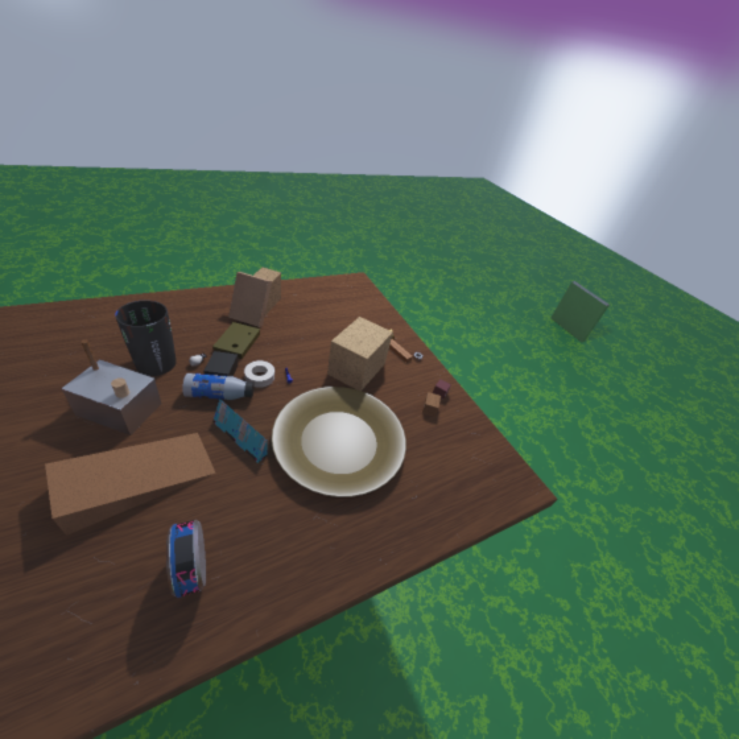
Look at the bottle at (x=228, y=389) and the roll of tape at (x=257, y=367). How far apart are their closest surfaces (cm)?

approximately 1.4 centimeters

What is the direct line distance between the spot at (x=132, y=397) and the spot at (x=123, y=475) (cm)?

approximately 12.7 centimeters

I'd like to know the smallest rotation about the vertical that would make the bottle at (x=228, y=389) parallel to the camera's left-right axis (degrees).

approximately 3 deg

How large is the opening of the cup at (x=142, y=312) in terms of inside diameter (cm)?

approximately 7.8 centimeters

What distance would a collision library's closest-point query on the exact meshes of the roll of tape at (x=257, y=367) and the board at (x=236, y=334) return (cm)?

approximately 3.8 centimeters

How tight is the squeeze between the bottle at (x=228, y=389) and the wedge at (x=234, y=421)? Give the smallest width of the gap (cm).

approximately 2.8 centimeters

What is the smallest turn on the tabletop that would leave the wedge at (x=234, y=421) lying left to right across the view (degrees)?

approximately 39 deg

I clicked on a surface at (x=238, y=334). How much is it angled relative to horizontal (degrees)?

approximately 0 deg

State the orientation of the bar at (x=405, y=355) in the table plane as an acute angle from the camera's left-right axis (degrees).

approximately 50 deg

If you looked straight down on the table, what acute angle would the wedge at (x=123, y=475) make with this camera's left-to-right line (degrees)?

approximately 35 deg

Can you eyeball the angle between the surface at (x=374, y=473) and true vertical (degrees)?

approximately 69 deg

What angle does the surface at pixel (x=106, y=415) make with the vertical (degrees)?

approximately 0 deg

